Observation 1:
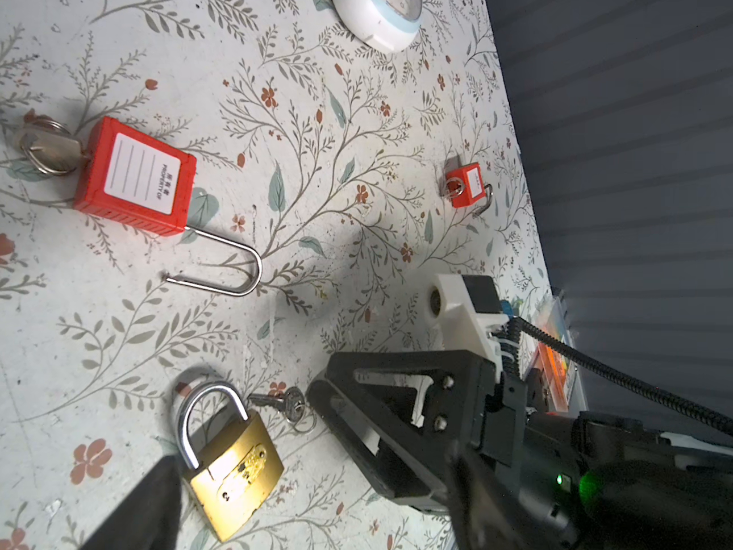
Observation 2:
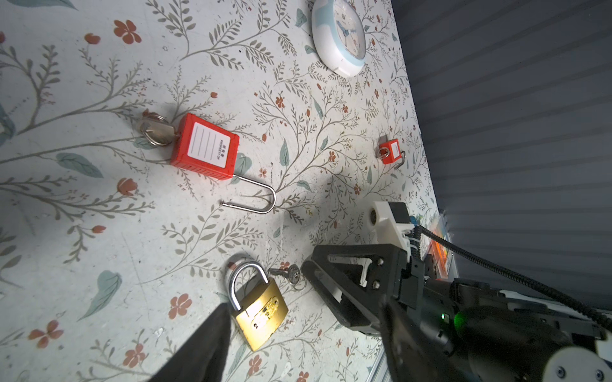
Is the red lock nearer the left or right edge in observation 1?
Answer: left
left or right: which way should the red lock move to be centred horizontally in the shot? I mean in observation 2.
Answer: right
